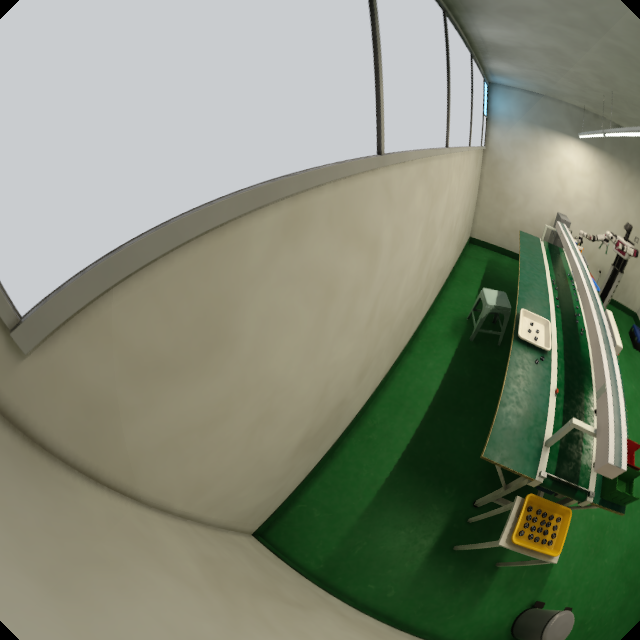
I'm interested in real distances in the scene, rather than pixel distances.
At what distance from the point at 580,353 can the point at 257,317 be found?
2.022m

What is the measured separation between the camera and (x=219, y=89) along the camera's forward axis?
0.982 ft

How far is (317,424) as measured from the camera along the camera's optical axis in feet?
4.060

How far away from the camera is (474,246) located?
3.885 meters

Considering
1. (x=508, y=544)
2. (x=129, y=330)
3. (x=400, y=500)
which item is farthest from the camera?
(x=400, y=500)

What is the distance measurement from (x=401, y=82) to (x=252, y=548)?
6.918ft

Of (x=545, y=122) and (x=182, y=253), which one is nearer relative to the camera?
(x=182, y=253)

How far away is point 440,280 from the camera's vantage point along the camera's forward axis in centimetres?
261.1

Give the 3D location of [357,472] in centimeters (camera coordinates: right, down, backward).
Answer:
(25.2, 102.5, -156.4)

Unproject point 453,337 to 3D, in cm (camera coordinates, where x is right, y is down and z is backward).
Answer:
(133.2, 17.5, -240.8)

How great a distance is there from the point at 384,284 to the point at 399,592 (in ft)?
5.916

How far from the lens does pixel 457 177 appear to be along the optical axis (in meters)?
1.860

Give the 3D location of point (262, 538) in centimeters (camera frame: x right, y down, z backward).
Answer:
(-36.1, 137.2, -123.6)

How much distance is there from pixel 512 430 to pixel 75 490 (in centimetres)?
152.2

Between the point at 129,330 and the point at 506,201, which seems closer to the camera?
the point at 129,330

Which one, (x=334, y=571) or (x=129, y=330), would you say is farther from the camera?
(x=334, y=571)

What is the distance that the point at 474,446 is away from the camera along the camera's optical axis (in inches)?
61.83

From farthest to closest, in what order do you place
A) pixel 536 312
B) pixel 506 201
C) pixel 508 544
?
1. pixel 506 201
2. pixel 536 312
3. pixel 508 544

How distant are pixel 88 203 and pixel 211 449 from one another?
0.676 m

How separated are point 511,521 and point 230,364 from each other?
135.4 centimetres

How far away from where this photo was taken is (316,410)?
1154 mm

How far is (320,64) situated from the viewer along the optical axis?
41.1 cm

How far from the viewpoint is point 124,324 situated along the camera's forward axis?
36.0 centimetres
